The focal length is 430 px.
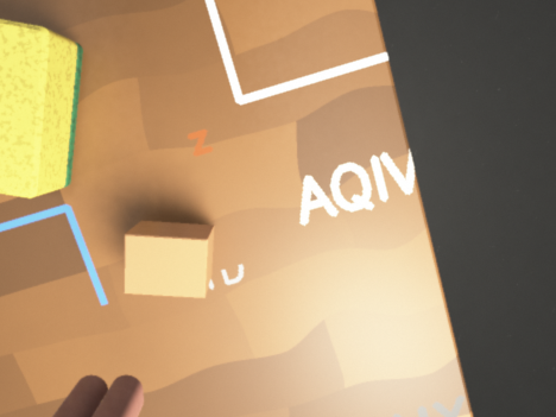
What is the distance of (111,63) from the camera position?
0.217m

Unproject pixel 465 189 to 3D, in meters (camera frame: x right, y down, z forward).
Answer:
(0.483, -0.050, 1.123)

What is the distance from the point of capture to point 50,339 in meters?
0.243

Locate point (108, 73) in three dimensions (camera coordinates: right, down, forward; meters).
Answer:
(-0.087, -0.070, 0.218)

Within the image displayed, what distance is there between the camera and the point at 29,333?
242 millimetres

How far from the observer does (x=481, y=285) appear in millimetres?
1175

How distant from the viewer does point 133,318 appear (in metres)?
0.243

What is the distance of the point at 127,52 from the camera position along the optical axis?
21.7 centimetres

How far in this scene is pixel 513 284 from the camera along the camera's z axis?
1.178 meters

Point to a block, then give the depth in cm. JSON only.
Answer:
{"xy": [169, 259], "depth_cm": 20.6}

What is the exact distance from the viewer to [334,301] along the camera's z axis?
0.246 metres
